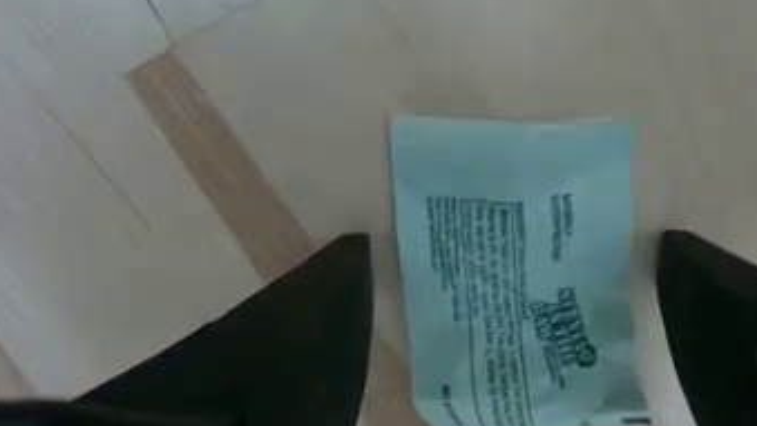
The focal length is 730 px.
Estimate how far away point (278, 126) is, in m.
0.092
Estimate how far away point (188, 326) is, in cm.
10.1
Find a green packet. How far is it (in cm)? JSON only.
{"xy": [512, 188], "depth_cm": 9.4}
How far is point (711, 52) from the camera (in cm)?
8.8
